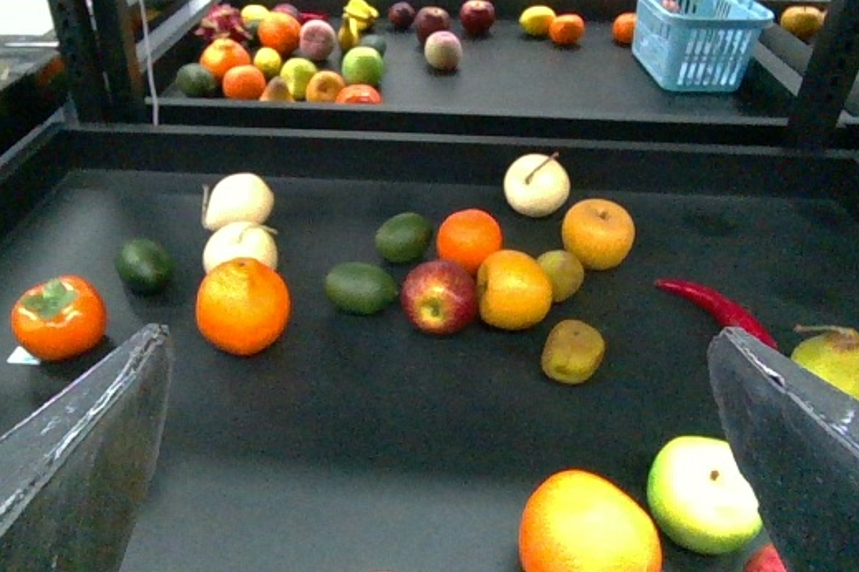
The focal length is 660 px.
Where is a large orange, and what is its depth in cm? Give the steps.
Position in the image: (586, 536)
Endpoints: (519, 531), (655, 531)
Apparent size = 655 - 519 = 136 px
True size: about 9.1 cm
Distance from the camera = focal length * true size / apparent size = 660 * 9.1 / 136 = 44.2 cm
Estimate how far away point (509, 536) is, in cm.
51.8
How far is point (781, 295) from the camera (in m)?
0.78
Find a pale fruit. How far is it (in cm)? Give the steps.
Position in the image: (538, 179)
Endpoints: (504, 185), (569, 185)
Apparent size = 569 - 504 = 65 px
True size: about 8.6 cm
Distance from the camera = focal length * true size / apparent size = 660 * 8.6 / 65 = 87.3 cm
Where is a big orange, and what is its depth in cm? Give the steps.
Position in the image: (224, 53)
Endpoints: (206, 65), (243, 47)
Apparent size = sqrt((243 - 206)^2 + (65 - 47)^2) = 41 px
True size: about 8.3 cm
Distance from the camera = focal length * true size / apparent size = 660 * 8.3 / 41 = 133.6 cm
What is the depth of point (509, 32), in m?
1.65
